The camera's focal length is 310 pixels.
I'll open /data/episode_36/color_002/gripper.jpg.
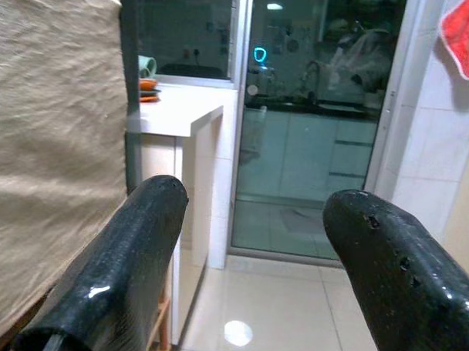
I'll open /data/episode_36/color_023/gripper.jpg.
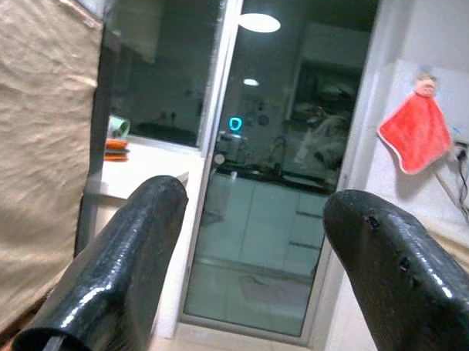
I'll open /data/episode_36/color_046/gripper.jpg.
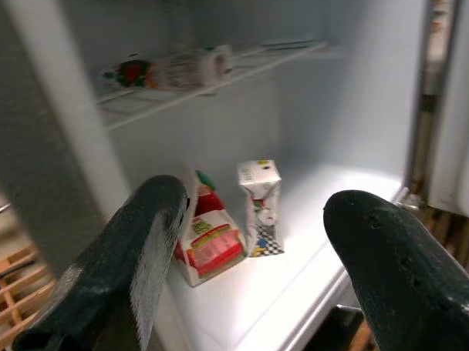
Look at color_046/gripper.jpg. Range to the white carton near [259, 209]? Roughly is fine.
347 mm.

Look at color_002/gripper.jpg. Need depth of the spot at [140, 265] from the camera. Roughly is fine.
62 mm.

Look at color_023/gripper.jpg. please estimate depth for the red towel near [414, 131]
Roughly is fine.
1010 mm.

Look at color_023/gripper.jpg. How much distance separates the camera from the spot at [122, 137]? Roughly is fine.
1074 mm.

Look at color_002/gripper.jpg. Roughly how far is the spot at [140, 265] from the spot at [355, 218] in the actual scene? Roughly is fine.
55 mm.

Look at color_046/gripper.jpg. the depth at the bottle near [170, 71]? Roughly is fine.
311 mm.

